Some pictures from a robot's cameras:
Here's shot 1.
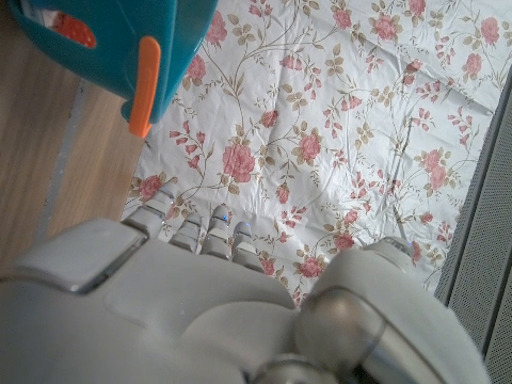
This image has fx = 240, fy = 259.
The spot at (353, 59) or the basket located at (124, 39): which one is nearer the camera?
the basket located at (124, 39)

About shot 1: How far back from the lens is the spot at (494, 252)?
122.3 centimeters

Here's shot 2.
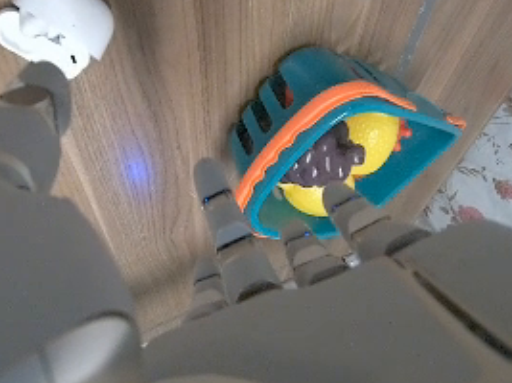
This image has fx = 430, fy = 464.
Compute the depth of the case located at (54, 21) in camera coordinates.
22.7 centimeters

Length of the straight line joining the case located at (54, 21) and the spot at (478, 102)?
62.1 centimeters

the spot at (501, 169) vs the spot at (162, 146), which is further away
the spot at (501, 169)

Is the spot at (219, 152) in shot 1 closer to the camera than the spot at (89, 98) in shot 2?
no

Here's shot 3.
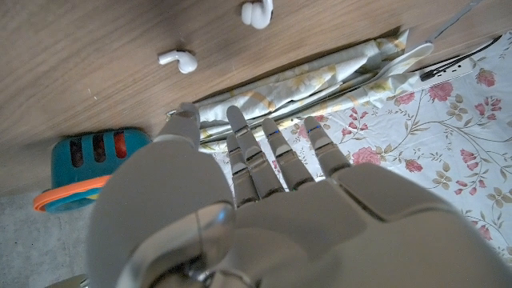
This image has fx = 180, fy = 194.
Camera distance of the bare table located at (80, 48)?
12.9 centimeters

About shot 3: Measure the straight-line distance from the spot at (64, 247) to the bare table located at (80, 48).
99.2 centimeters

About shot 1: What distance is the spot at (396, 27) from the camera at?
62.9 centimeters

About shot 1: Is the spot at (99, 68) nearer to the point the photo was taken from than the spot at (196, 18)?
yes

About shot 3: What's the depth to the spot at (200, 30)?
14.4 centimeters

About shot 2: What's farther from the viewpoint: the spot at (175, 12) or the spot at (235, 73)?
the spot at (235, 73)

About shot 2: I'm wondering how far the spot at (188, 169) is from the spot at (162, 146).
5.4 centimeters

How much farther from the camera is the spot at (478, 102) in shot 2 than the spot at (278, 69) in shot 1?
10.1 centimeters

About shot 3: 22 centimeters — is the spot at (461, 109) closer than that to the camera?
no

